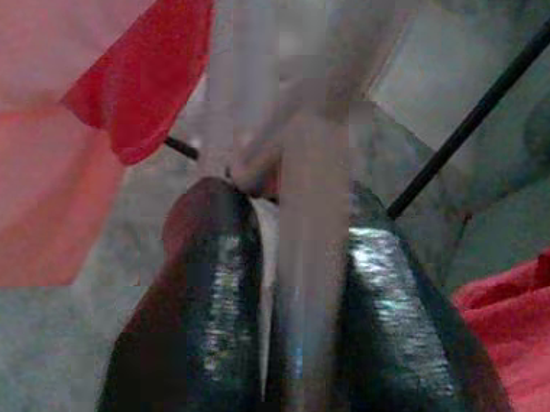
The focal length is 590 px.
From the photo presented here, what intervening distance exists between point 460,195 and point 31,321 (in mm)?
668

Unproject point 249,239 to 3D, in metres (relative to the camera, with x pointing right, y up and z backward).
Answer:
(-0.003, -0.004, -0.071)

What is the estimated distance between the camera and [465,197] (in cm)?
94.1

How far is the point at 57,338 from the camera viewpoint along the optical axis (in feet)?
2.373

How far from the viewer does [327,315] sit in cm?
6.6

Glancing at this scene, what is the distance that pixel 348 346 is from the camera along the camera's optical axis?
64mm

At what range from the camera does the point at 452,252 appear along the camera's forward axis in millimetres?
918

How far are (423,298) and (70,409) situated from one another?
728 mm

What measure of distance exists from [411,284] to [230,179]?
3.1cm

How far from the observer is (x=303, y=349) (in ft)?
0.211

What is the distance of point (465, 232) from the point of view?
0.889 m

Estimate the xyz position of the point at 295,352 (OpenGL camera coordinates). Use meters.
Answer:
(0.002, -0.016, -0.064)

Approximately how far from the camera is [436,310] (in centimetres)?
6.4

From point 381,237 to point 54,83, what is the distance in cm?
22.5

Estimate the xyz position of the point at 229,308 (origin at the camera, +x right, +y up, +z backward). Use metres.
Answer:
(-0.005, -0.011, -0.062)

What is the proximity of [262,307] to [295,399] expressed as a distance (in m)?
0.010

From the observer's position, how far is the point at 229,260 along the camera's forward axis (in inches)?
2.64

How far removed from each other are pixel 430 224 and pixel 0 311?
2.068 ft
